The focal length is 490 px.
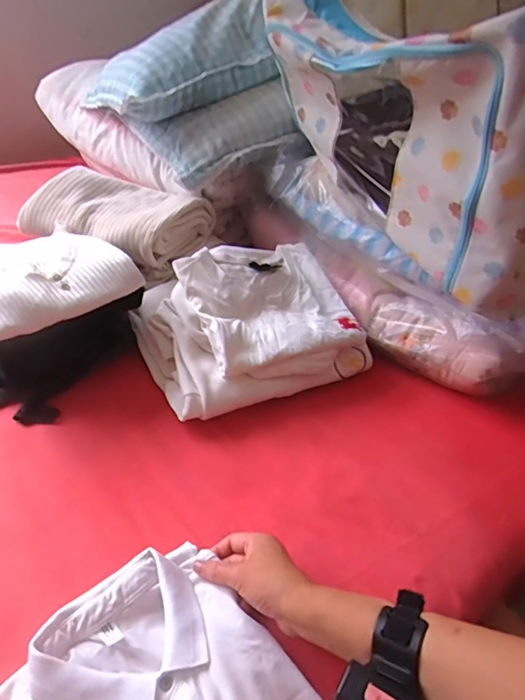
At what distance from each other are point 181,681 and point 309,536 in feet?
0.689

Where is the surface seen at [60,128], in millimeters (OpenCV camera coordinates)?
(-462, -504, 1075)

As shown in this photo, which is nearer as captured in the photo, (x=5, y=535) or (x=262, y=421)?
(x=5, y=535)

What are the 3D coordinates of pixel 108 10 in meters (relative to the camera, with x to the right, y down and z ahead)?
(-0.403, -0.877, 1.239)

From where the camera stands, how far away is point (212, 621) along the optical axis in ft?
1.509

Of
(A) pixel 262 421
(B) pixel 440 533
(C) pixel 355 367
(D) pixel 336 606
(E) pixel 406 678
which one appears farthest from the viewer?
(C) pixel 355 367

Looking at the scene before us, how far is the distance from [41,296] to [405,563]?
53.9 cm

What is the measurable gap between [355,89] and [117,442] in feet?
1.812

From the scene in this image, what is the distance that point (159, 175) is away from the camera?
0.894 metres

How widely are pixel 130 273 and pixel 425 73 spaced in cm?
41.7

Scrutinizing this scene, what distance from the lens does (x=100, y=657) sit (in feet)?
1.423

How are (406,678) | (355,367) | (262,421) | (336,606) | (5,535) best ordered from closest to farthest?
1. (406,678)
2. (336,606)
3. (5,535)
4. (262,421)
5. (355,367)

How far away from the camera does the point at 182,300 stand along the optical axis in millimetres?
695

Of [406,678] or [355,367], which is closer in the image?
[406,678]

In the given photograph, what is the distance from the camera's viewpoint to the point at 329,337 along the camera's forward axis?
710 mm

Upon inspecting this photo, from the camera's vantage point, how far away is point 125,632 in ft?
1.472

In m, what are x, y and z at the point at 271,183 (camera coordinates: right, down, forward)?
(0.012, -0.293, 0.868)

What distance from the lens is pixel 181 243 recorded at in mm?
842

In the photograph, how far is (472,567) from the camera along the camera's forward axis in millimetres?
576

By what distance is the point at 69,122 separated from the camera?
1021 millimetres

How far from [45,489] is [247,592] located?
27.4 centimetres

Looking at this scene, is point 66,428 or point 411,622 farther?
point 66,428

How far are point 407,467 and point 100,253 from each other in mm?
509
